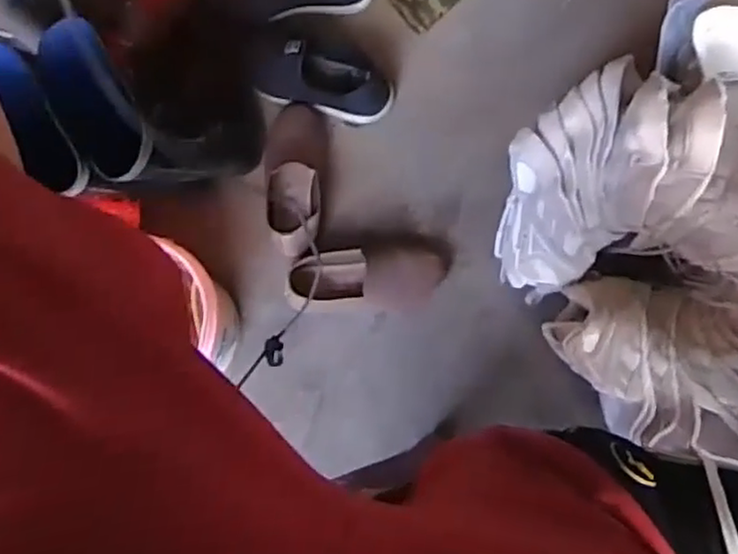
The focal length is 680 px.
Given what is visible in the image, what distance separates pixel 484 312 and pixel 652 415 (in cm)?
29.4

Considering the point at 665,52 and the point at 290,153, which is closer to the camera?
the point at 665,52

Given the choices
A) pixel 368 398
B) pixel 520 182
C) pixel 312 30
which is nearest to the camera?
pixel 520 182

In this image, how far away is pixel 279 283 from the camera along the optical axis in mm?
1105

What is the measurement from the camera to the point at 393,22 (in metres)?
1.159

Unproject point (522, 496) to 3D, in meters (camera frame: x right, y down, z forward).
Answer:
(0.101, 0.145, 0.449)

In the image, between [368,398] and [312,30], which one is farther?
[312,30]

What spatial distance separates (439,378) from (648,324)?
34.2 cm

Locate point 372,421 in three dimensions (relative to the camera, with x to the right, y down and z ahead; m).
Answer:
(0.005, 0.229, 1.079)

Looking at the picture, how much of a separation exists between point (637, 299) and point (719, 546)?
453mm

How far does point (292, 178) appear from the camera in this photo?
1.117 meters

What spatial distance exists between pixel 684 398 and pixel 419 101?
0.615m

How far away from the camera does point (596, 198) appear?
33.85 inches

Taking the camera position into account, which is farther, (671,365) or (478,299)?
(478,299)

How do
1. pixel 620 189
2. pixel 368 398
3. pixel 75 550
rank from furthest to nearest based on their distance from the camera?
pixel 368 398 > pixel 620 189 > pixel 75 550

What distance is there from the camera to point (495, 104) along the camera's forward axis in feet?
3.731

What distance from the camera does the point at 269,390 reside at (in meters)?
1.030

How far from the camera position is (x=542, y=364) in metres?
1.125

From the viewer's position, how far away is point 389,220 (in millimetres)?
1092

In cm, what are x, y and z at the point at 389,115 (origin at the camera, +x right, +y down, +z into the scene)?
(3.5, -27.3, 114.5)

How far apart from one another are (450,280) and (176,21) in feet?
2.500

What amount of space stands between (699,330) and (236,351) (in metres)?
0.691

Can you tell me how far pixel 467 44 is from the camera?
3.733 feet
